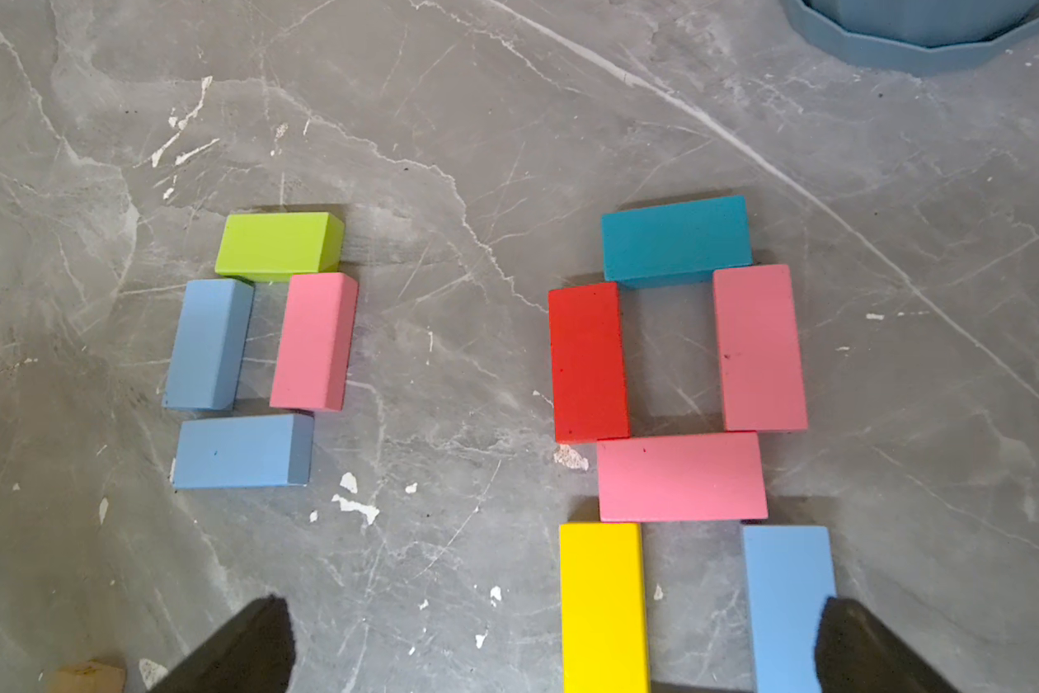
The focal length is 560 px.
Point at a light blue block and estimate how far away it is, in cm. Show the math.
Pixel: (665, 245)
Opposite edges: (603, 254), (749, 234)
Span in pixels = √((749 - 603)² + (254 - 234)²) = 147 px
Real span ≈ 5.8 cm
Depth = focal length · real span / span in pixels = 560 · 5.8 / 147 = 22.1 cm
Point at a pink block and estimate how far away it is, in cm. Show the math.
Pixel: (669, 479)
Opposite edges: (600, 484), (762, 474)
Span in pixels = √((762 - 600)² + (484 - 474)²) = 162 px
Real span ≈ 5.8 cm
Depth = focal length · real span / span in pixels = 560 · 5.8 / 162 = 20.0 cm
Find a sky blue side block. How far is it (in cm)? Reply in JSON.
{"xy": [785, 551], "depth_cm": 19.3}
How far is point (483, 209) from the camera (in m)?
0.27
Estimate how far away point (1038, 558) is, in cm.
18.9
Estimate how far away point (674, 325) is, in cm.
23.6
